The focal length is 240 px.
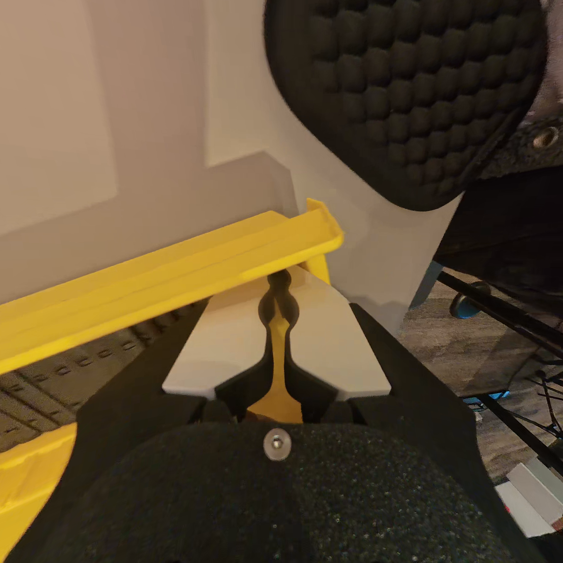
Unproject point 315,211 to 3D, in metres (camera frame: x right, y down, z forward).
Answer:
(0.017, -0.034, 0.116)

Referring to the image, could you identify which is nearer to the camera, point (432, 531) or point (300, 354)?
point (432, 531)

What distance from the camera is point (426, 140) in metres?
0.155

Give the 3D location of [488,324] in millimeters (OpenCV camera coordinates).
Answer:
(1348, 281, 1537)

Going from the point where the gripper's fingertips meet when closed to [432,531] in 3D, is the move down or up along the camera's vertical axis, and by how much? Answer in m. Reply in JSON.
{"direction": "down", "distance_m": 0.050}

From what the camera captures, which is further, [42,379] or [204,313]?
[42,379]

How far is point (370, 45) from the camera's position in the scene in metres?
0.123

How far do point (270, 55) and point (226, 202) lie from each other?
0.081 m

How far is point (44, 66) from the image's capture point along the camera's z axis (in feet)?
0.363

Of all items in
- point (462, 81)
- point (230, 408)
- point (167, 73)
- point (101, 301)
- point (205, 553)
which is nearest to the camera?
point (205, 553)

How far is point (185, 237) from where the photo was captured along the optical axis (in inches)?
6.45

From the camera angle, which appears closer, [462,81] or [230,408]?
[230,408]

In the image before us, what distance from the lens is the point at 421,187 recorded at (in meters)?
0.171

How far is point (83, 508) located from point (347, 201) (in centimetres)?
19.3

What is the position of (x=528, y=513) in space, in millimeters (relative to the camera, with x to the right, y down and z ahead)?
(3156, 2957, 3014)

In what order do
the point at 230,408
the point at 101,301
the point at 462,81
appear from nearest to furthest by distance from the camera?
the point at 230,408 → the point at 101,301 → the point at 462,81

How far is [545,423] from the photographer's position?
2.686 meters

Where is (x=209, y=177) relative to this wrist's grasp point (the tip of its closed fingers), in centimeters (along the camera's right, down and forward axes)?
(-4.5, -5.7, 0.7)

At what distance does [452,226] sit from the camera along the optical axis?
9.39 inches

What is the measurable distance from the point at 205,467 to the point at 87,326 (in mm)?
60

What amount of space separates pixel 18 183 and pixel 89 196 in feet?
0.104

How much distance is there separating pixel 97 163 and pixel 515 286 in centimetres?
33.0

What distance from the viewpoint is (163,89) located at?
0.125 meters

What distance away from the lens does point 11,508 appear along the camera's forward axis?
135mm

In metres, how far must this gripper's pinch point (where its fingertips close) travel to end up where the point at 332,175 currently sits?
0.081

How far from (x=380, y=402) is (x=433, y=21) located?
0.619ft

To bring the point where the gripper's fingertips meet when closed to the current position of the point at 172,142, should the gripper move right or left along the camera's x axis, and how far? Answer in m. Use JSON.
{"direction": "left", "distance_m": 0.062}
